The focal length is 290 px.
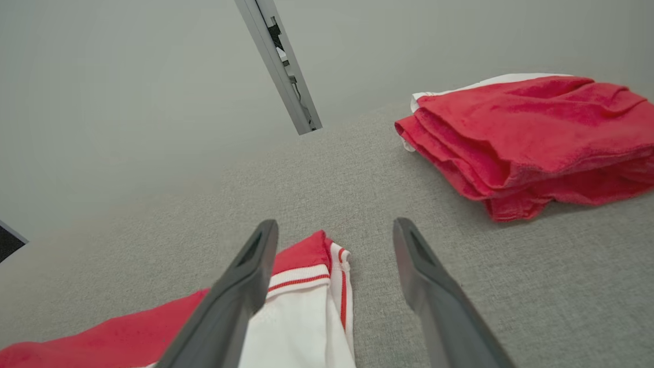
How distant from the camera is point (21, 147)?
2.364ft

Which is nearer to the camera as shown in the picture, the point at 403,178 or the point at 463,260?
the point at 463,260

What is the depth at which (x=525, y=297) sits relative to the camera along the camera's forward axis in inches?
5.64

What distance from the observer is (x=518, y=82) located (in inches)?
9.45

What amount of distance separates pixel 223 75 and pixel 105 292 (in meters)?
0.520

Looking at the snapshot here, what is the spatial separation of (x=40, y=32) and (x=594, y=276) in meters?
0.937

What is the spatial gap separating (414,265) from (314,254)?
4.51 inches

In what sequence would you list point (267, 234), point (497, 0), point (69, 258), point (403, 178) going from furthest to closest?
point (497, 0) → point (69, 258) → point (403, 178) → point (267, 234)

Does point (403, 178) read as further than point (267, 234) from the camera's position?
Yes

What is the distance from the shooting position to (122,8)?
0.579 m

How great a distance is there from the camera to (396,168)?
262 mm

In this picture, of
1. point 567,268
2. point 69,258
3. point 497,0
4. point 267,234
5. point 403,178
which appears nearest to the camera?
point 267,234

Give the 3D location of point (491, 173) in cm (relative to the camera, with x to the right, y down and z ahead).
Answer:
(9.6, -0.6, 16.5)

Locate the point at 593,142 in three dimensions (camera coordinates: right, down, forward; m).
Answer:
(0.144, -0.023, 0.149)

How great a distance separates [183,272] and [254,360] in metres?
0.134

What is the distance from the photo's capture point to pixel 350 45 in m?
0.632

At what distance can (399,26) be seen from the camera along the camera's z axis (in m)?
0.611

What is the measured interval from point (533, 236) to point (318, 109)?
0.606 meters

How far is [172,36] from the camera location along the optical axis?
610 millimetres

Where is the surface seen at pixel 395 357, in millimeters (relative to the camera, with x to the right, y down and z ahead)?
(35, 90, 141)

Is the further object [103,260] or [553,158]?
[103,260]

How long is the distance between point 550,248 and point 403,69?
585 mm

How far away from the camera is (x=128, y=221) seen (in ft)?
1.260
